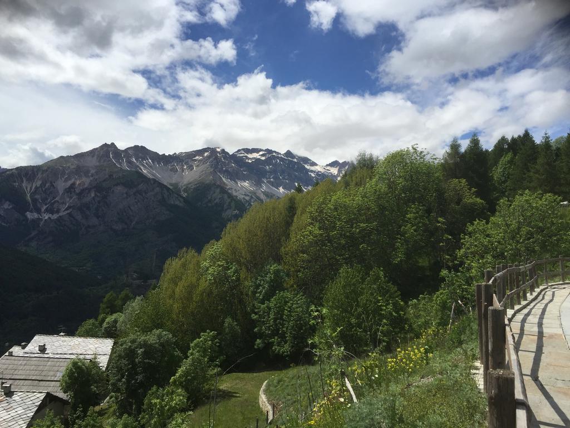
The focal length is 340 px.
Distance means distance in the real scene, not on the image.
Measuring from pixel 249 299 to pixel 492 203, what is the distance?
112 ft

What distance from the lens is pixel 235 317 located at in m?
35.6

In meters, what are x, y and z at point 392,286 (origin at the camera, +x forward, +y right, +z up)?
(22.53, 7.16, -4.85)

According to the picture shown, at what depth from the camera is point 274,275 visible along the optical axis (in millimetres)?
33812

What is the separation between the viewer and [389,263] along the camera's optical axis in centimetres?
3284

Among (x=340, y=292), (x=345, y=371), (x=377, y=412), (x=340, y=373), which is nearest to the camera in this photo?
(x=377, y=412)

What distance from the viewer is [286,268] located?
35.2 m

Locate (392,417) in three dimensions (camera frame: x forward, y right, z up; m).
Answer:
(4.98, 1.59, -3.00)

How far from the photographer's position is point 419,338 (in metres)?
14.4

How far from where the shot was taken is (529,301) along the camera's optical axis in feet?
35.4

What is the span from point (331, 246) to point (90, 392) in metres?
25.4

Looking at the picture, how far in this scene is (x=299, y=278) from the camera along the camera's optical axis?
34.5m

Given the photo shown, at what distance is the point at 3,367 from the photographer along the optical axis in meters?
35.2

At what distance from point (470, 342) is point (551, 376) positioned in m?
3.79

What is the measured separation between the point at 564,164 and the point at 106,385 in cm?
5783

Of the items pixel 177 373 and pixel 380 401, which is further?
pixel 177 373

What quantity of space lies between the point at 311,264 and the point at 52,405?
26.2 m

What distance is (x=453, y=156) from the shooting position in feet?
151

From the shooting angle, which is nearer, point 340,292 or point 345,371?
point 345,371

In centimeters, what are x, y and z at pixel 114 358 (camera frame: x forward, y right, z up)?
(2514, -1272, -1077)

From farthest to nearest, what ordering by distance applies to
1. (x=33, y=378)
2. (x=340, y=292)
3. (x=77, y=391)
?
(x=33, y=378), (x=77, y=391), (x=340, y=292)

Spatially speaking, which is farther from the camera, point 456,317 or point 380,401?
point 456,317

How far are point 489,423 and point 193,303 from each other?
33757 mm
